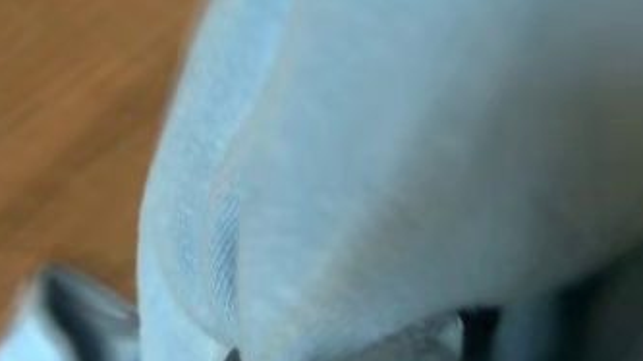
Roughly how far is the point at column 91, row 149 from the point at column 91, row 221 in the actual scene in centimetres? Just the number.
1.9

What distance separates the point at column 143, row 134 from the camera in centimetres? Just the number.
15.3

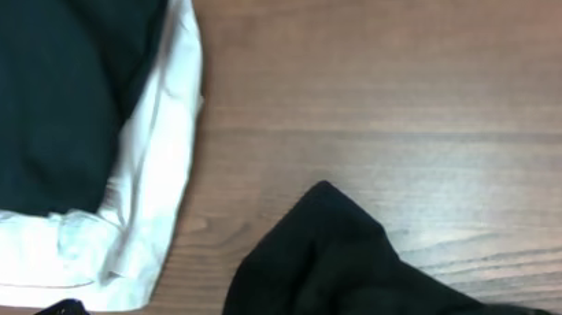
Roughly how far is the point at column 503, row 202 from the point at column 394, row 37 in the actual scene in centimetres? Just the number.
18.7

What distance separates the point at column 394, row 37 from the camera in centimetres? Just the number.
43.4

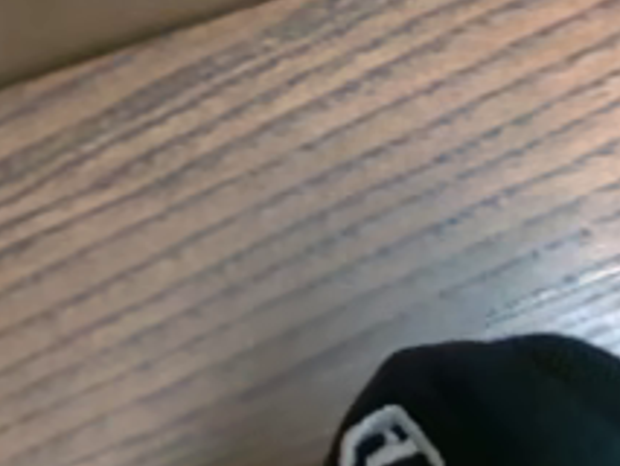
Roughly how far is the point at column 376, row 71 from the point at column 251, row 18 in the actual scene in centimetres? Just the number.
3.1

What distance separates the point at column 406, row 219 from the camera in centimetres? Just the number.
19.7

